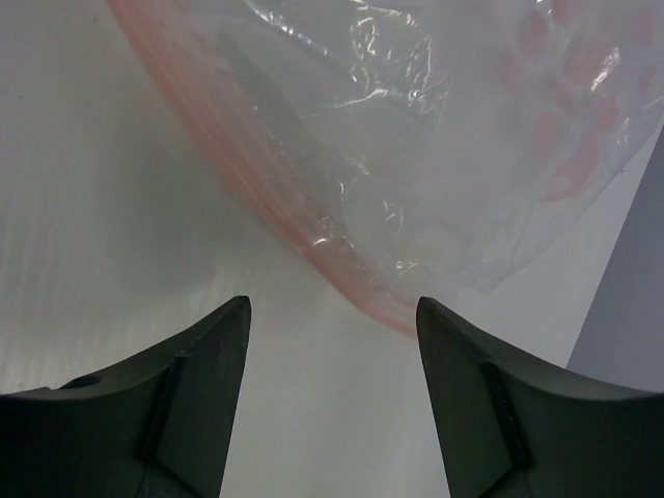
**i need the depth for the spot at pixel <308, 51>
Report lengths in millimeters.**
around 155 millimetres

**Pick the nearer of the spot at pixel <634, 329> and the spot at pixel <320, 203>.**
the spot at pixel <320, 203>

**Nearer to camera: the spot at pixel <190, 212>, or the spot at pixel <550, 95>?**
the spot at pixel <190, 212>

**Camera distance of the spot at pixel <389, 51> (millimeters)?**
around 176 millimetres

**distance the spot at pixel <190, 212> and the spot at pixel <308, 51>
Report lengths in millimeters.**
around 76 millimetres

